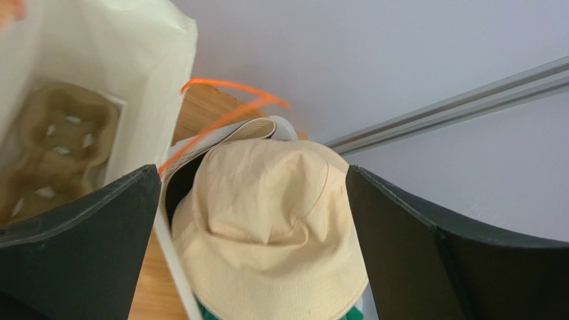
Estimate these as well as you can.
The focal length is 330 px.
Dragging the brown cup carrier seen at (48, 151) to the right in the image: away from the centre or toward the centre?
Toward the centre
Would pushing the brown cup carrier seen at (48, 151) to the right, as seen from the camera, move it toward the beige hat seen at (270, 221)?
Yes
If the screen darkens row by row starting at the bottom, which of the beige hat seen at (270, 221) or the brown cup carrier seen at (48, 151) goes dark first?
The beige hat
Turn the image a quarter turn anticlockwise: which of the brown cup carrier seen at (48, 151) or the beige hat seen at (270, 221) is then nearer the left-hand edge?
The brown cup carrier
